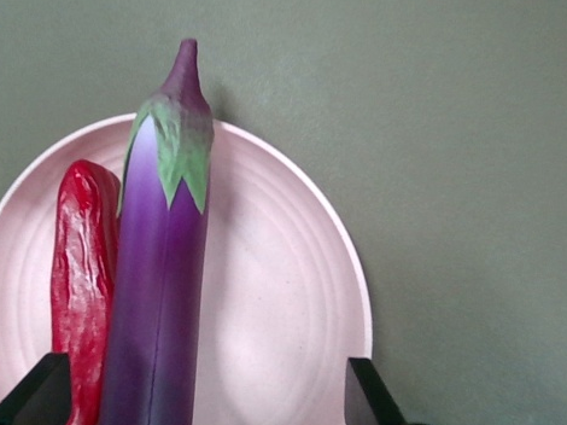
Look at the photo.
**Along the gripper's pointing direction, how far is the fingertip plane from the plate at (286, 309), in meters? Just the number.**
0.06

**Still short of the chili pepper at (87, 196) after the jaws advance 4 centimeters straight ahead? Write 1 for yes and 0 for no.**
1

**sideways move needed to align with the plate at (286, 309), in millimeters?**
right: 34

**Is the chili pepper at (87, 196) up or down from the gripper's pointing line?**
up

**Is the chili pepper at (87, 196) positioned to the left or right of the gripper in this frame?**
left

